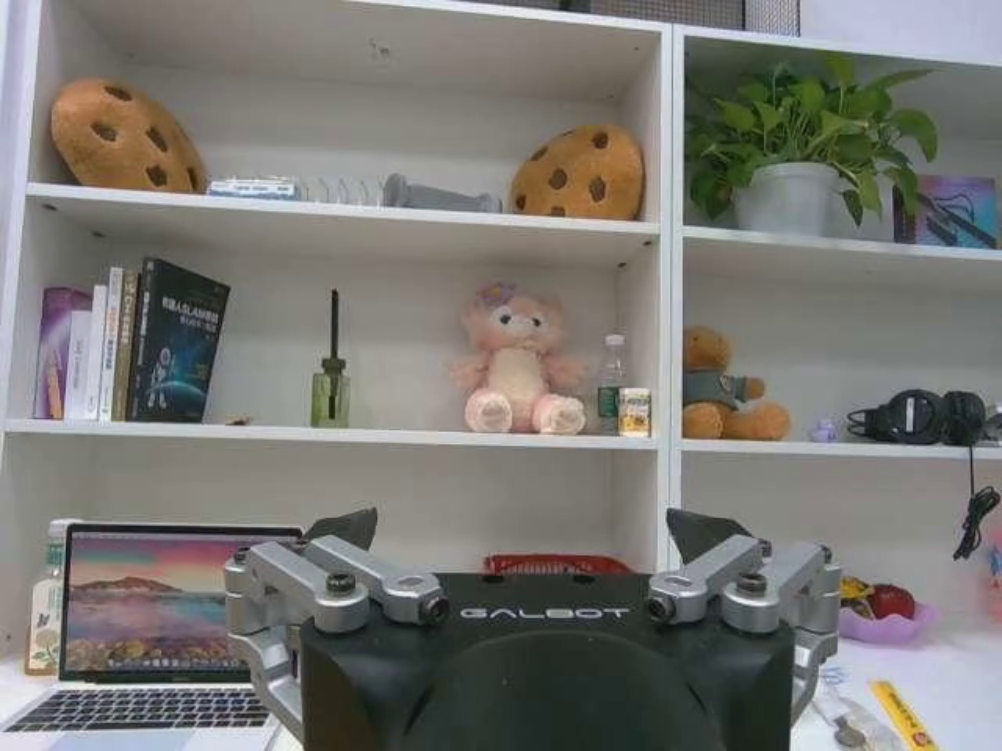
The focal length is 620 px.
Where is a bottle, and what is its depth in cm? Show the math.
Pixel: (47, 593)
Edge pixels: (37, 675), (60, 520)
Span in the image = sqrt((60 - 37)^2 + (675 - 520)^2) = 157 px
Real span ≈ 20.9 cm
Depth = focal length * real span / span in the image = 620 * 20.9 / 157 = 82.5 cm
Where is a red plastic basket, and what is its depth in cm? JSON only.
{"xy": [529, 559], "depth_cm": 115.3}
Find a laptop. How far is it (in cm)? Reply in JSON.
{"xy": [151, 679], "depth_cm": 79.0}
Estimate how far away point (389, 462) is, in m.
1.152
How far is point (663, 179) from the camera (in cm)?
99.8
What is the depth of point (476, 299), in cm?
112.4
